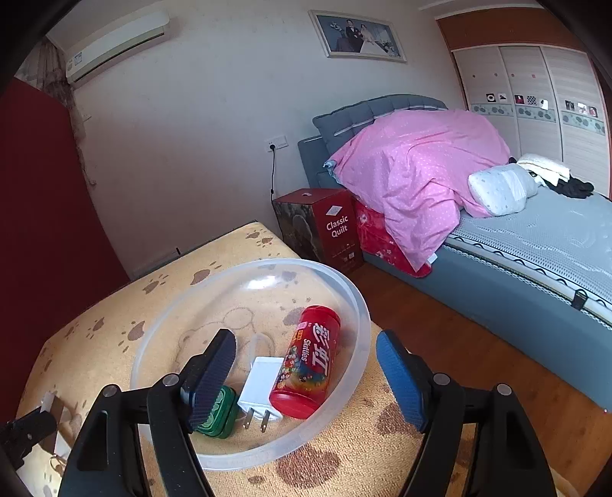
Determine whether the pink quilt at <413, 168> is positioned farther from the camera than the bowl at <344, 290>. Yes
Tell me if the tube at <306, 363> is farther away than the red box at <324, 225>. No
From where this photo was taken, how far away is pixel <342, 258>? 140.6 cm
